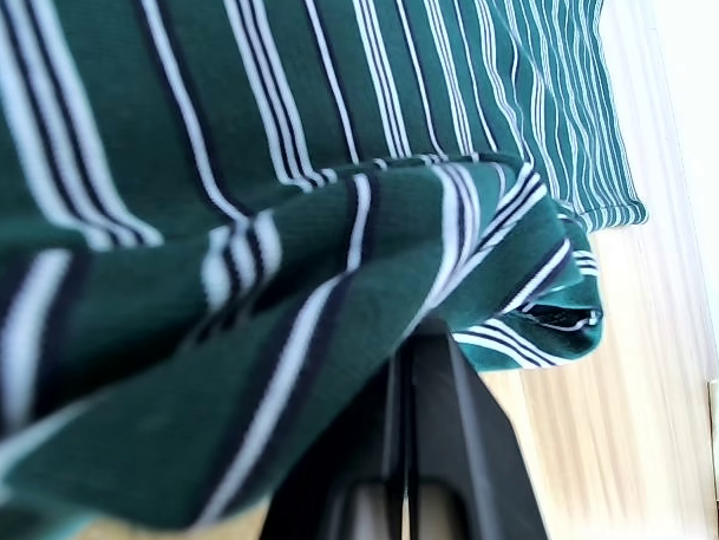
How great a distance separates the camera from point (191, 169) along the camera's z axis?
9.2 centimetres

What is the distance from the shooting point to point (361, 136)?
124 mm

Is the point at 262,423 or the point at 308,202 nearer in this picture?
the point at 262,423

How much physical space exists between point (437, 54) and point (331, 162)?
7.3 centimetres

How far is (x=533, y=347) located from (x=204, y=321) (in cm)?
11.6

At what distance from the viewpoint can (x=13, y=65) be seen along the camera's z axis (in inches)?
2.88

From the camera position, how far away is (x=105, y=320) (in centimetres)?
7.0

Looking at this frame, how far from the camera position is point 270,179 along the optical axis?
10.4 cm

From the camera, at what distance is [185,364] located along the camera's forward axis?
0.069 m

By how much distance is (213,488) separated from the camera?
0.062 meters

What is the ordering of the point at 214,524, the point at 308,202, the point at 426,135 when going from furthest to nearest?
the point at 426,135
the point at 308,202
the point at 214,524

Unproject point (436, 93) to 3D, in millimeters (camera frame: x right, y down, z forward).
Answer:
(31, -70, 146)

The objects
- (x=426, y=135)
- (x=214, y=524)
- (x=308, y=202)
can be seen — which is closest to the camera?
(x=214, y=524)

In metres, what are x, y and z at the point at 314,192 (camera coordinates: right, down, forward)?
(-0.012, -0.020, 0.096)

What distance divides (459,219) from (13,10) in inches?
4.11

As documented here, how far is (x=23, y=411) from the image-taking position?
0.202 ft

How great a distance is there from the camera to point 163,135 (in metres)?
0.089

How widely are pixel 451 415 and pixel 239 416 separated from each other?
0.127 ft

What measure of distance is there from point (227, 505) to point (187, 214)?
64 millimetres

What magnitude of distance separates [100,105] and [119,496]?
8.0cm

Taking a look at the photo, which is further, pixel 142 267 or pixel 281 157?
pixel 281 157

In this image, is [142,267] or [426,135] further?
[426,135]

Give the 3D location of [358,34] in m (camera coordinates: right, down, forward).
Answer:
(0.000, -0.080, 0.127)
